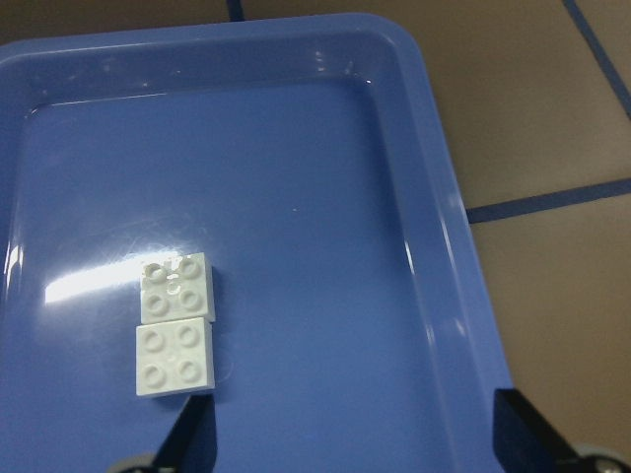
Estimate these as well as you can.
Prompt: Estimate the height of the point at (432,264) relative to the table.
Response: 1.7 cm

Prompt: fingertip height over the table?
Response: 7.0 cm

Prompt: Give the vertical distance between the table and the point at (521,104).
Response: 0.0 cm

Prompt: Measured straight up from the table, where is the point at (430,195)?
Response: 2.7 cm

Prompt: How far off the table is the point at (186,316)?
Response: 1.5 cm

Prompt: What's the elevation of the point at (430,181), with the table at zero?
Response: 3.0 cm

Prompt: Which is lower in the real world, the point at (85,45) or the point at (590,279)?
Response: The point at (590,279)

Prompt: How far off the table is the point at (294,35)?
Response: 3.0 cm

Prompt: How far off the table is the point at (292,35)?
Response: 3.0 cm

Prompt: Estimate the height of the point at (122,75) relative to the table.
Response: 1.5 cm

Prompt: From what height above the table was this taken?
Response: 24.0 cm

